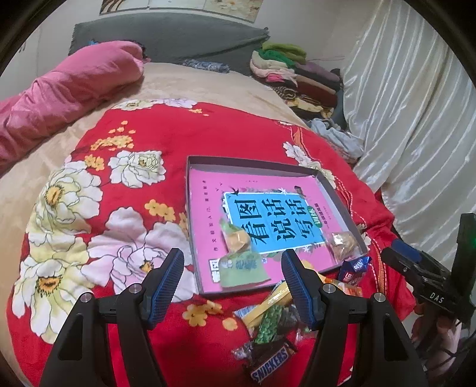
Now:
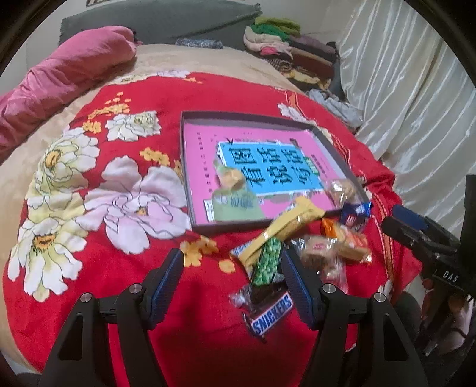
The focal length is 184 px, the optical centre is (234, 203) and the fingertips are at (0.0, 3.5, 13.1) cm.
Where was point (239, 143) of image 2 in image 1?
[244, 194]
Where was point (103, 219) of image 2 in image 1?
[110, 276]
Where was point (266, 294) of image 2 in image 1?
[265, 350]
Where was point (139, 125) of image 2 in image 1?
[144, 168]
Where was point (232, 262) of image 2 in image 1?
[235, 320]
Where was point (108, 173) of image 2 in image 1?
[112, 224]
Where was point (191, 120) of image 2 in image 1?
[197, 165]
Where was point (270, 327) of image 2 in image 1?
[267, 377]
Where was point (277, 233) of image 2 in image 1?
[278, 300]
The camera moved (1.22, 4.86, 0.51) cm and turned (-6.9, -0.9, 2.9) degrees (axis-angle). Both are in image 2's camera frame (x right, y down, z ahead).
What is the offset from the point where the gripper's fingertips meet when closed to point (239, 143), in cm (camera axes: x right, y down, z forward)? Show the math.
In image 1: (244, 194)
Lens distortion: too large to triangulate
Estimated depth ≈ 30.9 cm
Right of the camera ≈ 0.8 cm
Down from the camera ≈ -10.5 cm
From the fingertips = (right, down, depth) − fingertips = (0.8, -10.5, 30.9) − (0.0, 3.5, 13.1) = (0.8, -14.0, 17.8) cm
Would closing now pinch that exact spot? no
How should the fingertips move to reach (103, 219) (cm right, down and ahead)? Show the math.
In image 1: (110, 276)
Lens distortion: too large to triangulate
Estimated depth ≈ 15.9 cm
Right of the camera ≈ -13.9 cm
Down from the camera ≈ 1.7 cm
From the fingertips = (right, down, depth) − fingertips = (-13.9, 1.7, 15.9) − (0.0, 3.5, 13.1) = (-13.9, -1.8, 2.8) cm
Would closing now pinch that exact spot? no
